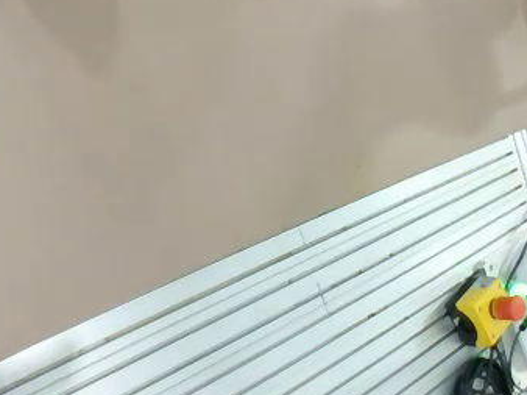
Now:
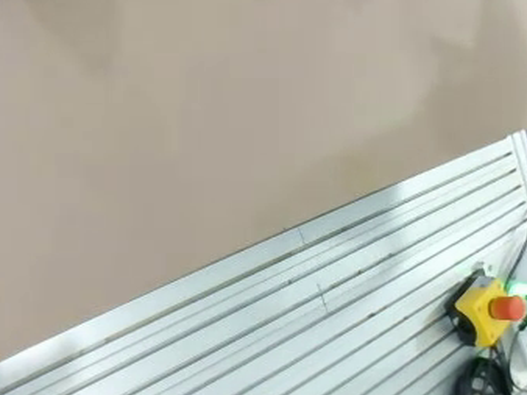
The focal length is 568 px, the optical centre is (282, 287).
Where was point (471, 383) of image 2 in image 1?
[472, 383]
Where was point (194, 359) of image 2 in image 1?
[194, 359]
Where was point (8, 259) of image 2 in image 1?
[8, 259]
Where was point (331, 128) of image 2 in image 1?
[331, 128]
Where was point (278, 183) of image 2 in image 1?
[278, 183]
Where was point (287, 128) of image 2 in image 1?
[287, 128]
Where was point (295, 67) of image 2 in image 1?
[295, 67]
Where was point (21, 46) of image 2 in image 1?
[20, 45]
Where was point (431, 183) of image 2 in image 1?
[431, 183]
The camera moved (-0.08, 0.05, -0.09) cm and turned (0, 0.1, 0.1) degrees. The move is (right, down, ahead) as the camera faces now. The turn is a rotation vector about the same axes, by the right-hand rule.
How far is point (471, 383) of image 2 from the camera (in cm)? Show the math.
In image 1: (472, 383)
Lens distortion: too large to triangulate
Depth ≈ 82.0 cm
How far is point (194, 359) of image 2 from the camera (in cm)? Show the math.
In image 1: (194, 359)
Lens distortion: small
Corrected for the turn = (194, 359) rotated by (0, -0.1, -0.1) degrees = (193, 359)
Shift in x = 193 - 194 = -1 px, too small to triangulate
Depth ≈ 60.9 cm
